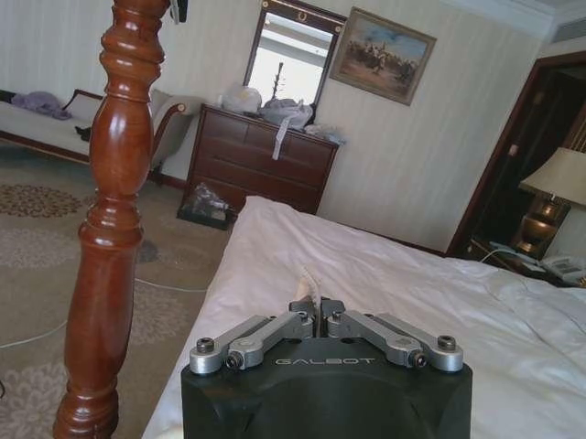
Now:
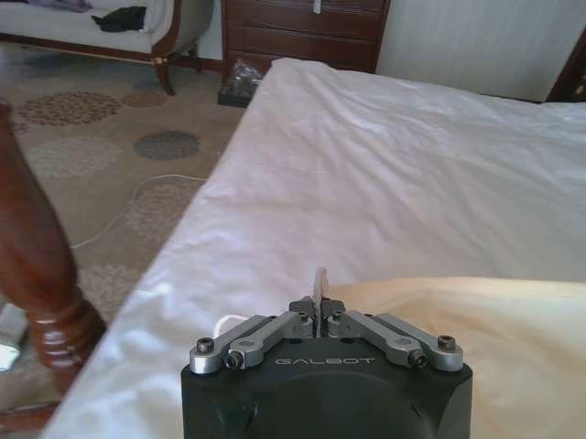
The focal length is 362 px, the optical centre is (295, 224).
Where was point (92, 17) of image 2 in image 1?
[75, 127]
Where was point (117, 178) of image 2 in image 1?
[74, 275]
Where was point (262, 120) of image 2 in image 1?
[250, 247]
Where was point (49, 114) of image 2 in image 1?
[7, 204]
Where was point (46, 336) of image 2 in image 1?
[77, 412]
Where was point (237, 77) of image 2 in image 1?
[198, 197]
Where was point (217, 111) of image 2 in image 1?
[176, 224]
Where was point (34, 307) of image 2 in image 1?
[83, 382]
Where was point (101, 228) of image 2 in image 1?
[54, 324]
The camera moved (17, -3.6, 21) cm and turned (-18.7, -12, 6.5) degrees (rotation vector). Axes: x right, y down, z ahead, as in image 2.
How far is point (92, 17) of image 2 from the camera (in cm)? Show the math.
Same point in image 1: (75, 127)
Lens distortion: small
Without the rotation = (75, 127) rotated by (18.7, 12, -6.5) degrees = (131, 26)
Disparity in x = 131 - 92 = 39 px
Pixels from centre = 131 - 295 = -164 px
Depth = (focal length * move right - pixels from centre * move ahead) / disparity = (362 * 17 - (-164) * 21) / 39 = (6154 - (-3444)) / 39 = 9598 / 39 = 246.1 cm
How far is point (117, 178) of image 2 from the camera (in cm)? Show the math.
Same point in image 1: (74, 275)
Lens distortion: small
Without the rotation = (74, 275) rotated by (18.7, 12, -6.5) degrees = (168, 175)
Disparity in x = 168 - 117 = 51 px
Pixels from centre = 168 - 295 = -127 px
Depth = (focal length * move right - pixels from centre * move ahead) / disparity = (362 * 17 - (-127) * 21) / 51 = (6154 - (-2667)) / 51 = 8821 / 51 = 173.0 cm
